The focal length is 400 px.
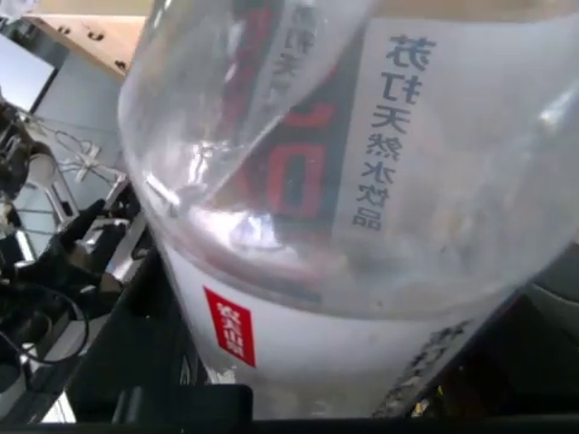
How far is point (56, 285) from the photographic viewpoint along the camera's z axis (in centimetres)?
49.5

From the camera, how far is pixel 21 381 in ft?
1.623

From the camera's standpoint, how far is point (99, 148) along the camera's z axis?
3053 mm

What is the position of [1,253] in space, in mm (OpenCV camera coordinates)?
(-349, 45, 458)

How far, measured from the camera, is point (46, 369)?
50.3 cm

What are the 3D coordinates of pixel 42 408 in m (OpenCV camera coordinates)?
(-0.345, 0.268, 0.530)

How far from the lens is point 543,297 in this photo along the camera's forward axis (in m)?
1.027

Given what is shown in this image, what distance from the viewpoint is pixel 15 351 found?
47.7cm

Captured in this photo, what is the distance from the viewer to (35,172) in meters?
1.666

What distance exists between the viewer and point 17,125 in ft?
6.277

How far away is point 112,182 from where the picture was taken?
2.662 m

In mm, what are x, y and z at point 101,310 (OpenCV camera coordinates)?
(-259, 129, 529)
